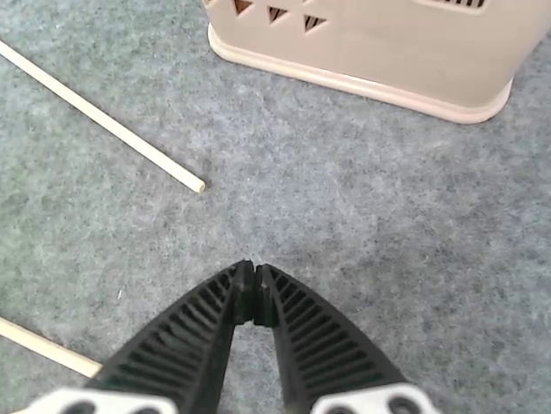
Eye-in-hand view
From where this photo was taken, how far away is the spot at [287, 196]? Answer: About 0.172 meters.
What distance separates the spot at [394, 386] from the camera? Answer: About 0.074 meters.
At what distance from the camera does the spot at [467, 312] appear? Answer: About 0.148 meters.
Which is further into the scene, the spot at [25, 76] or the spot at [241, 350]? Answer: The spot at [25, 76].
